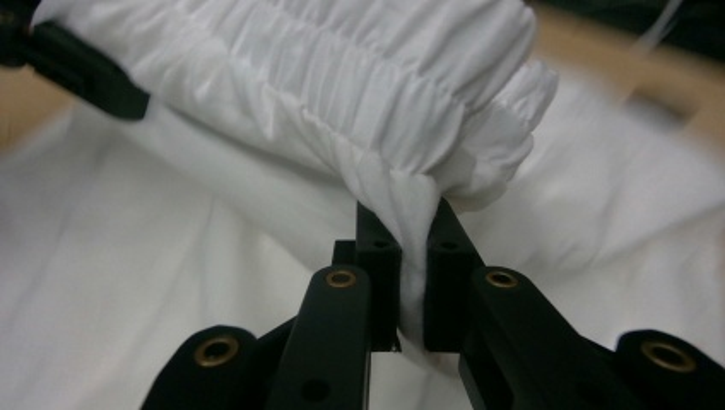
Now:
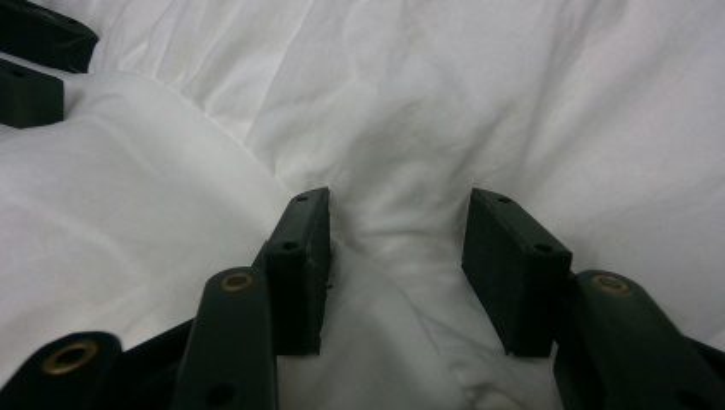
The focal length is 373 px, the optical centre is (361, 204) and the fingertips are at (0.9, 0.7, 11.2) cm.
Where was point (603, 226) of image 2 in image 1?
[572, 231]
